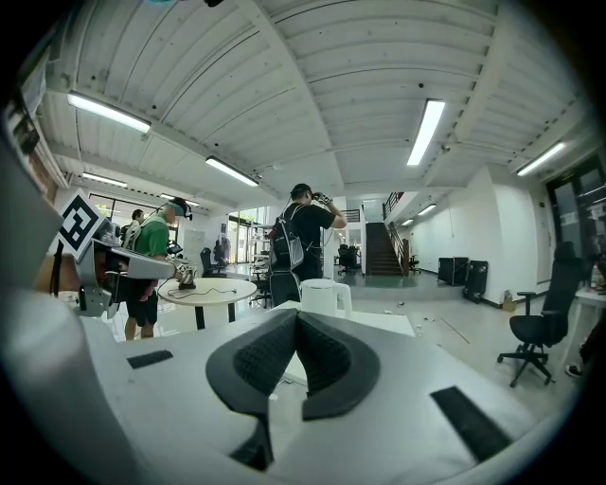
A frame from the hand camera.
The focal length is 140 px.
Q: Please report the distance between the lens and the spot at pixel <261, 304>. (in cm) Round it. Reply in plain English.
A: The spot at pixel <261, 304> lies at roughly 266 cm from the camera.
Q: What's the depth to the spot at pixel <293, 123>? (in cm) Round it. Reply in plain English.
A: The distance between the lens and the spot at pixel <293, 123> is 156 cm.
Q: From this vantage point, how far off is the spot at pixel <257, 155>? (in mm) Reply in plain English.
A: Along the camera's viewing axis, the spot at pixel <257, 155> is 2227 mm out.
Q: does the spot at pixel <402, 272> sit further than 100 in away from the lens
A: Yep.
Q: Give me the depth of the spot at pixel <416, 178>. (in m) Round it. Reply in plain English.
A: Measured from the camera, the spot at pixel <416, 178> is 2.51 m away.
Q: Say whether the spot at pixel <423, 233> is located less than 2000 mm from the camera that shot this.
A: Nope.
